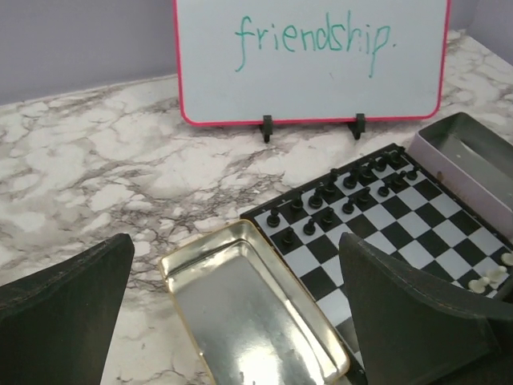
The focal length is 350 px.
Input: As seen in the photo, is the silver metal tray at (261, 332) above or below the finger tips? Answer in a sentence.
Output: The silver metal tray at (261, 332) appears below the finger tips in the photo.
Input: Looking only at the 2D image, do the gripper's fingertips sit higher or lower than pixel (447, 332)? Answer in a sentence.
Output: In the 2D image, the gripper's fingertips appear higher than pixel (447, 332).
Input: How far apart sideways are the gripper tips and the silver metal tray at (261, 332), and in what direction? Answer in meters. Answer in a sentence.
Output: Laterally, the silver metal tray at (261, 332) lies away from the gripper tips by 0.018 meters to the right.
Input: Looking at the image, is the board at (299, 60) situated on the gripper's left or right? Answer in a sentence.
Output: Compared with the jaws, the board at (299, 60) is off to the right.
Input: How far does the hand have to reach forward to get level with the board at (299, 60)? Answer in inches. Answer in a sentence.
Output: In the gripper's forward direction, the gap from the tips to the board at (299, 60) measures 16.4 inches.
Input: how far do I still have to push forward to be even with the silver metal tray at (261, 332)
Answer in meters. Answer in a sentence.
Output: The along-axis distance from the fingertips to the silver metal tray at (261, 332) works out to 0.045 meters.
